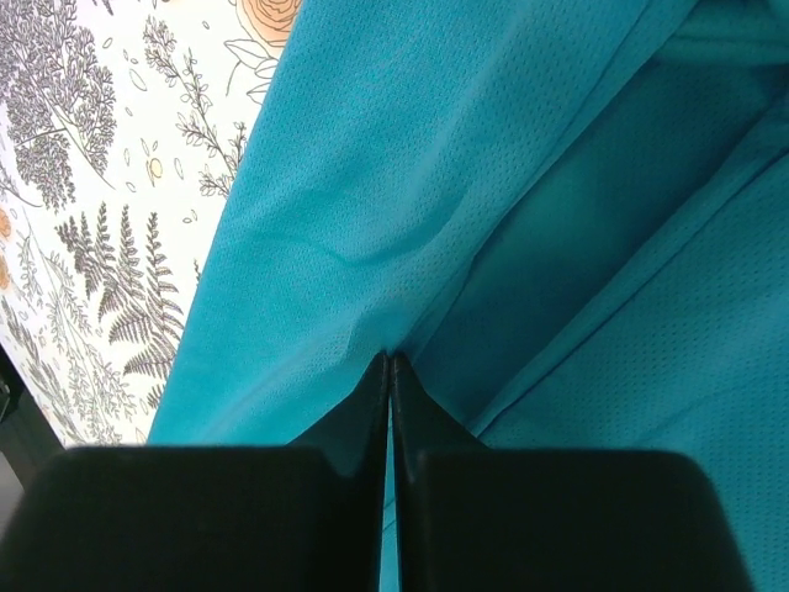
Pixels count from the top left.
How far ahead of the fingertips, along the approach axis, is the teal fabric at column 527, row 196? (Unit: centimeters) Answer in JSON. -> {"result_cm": 1.0}
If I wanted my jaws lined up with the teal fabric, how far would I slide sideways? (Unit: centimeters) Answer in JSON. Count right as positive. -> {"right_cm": 3.2}
